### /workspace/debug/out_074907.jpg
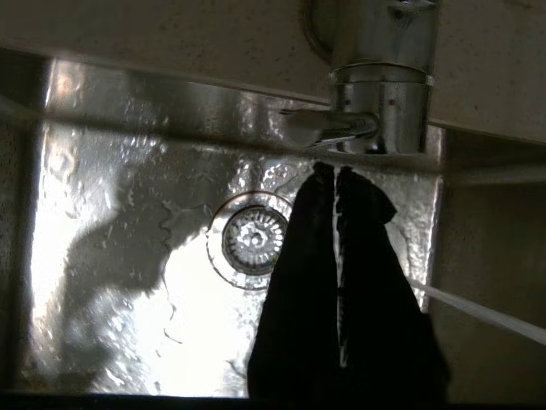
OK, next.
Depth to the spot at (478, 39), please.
The depth is 24.0cm.
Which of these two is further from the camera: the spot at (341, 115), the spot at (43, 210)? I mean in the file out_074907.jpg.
That's the spot at (43, 210).
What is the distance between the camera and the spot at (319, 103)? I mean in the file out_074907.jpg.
Somewhere near 22.9cm.
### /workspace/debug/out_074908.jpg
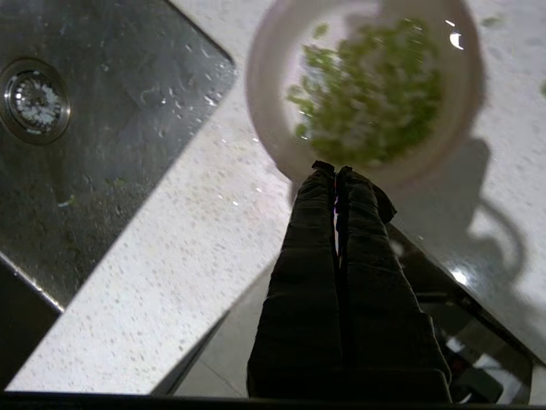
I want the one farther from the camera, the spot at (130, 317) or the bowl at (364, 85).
The spot at (130, 317) is the more distant one.
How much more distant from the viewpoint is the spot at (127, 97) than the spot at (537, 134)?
Depth difference is 29.4cm.
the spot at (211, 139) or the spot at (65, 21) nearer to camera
It's the spot at (211, 139).
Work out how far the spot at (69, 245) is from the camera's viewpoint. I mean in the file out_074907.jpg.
Estimated at 40.2cm.
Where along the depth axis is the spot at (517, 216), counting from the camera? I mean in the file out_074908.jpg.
I'd estimate 22.1cm.
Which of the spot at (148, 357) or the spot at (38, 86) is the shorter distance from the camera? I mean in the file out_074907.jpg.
Pretty sure it's the spot at (38, 86).
